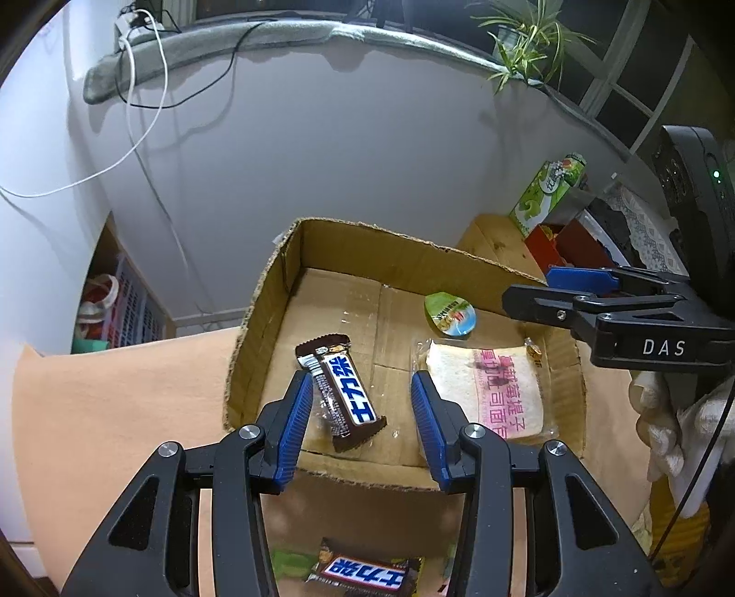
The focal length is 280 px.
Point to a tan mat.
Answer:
[114,391]

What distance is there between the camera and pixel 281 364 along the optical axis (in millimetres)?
203

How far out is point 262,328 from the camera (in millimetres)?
183

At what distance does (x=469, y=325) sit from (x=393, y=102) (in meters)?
0.436

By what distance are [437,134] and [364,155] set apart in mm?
166

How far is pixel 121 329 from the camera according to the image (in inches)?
18.68

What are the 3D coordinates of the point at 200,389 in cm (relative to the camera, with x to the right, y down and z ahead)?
(-12.4, 6.5, 18.4)

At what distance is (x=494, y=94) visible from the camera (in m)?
0.420

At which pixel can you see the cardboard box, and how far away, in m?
[276, 293], 0.199 m

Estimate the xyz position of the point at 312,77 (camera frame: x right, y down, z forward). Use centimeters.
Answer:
(-8.3, -37.5, 34.7)

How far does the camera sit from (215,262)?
0.664m

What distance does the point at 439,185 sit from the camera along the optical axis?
2.106 feet

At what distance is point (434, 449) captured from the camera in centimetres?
7.3

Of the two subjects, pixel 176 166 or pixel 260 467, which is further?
pixel 176 166

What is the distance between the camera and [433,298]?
0.247 metres

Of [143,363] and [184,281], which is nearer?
[143,363]

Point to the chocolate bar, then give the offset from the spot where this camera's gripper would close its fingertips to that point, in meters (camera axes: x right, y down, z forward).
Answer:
(342, 391), offset (-0.013, 0.022, 0.048)

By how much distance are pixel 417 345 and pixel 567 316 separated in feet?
0.459

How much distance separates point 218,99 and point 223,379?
439 mm

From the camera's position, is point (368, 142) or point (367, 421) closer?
point (367, 421)
